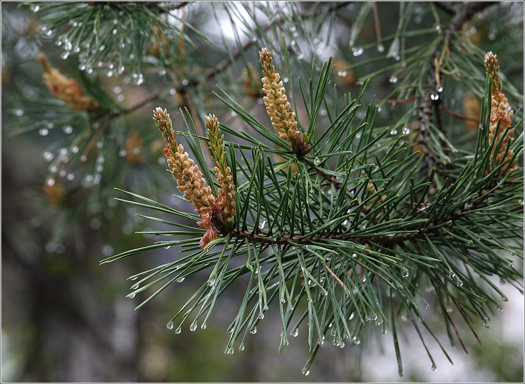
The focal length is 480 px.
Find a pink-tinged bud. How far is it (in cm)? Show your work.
Pixel: (498, 116)
Edge pixels: (491, 52), (504, 168)
Size in the image = √((504 − 491)² + (168 − 52)²) = 117 px
Physical size ≈ 5.7 cm
Depth = focal length × physical size / size in the image = 480 × 5.7 / 117 = 23.4 cm
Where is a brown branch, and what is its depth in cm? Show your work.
Pixel: (364, 240)
Edge pixels: (233, 235), (487, 195)
Size in the image = √((487 − 233)² + (235 − 195)²) = 257 px
Physical size ≈ 12.7 cm
Depth = focal length × physical size / size in the image = 480 × 12.7 / 257 = 23.7 cm
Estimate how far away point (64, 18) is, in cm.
32.4
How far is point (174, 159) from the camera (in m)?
0.18
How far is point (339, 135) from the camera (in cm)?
23.2
